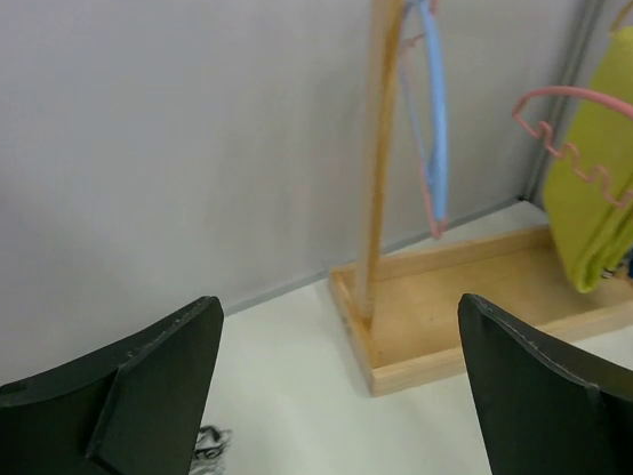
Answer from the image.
What's the z-distance of the spot at pixel (554,43) from the camera, in millimeters? Answer: 834 mm
nearer the camera? the yellow-green garment near (590,220) or the spot at pixel (495,97) Answer: the yellow-green garment near (590,220)
Quick sanity check: the spot at pixel (328,266) more than 2100 mm out from the camera? (Y/N) Answer: N
What's the range from the camera to the spot at pixel (231,133), in millimeters? Answer: 623 mm
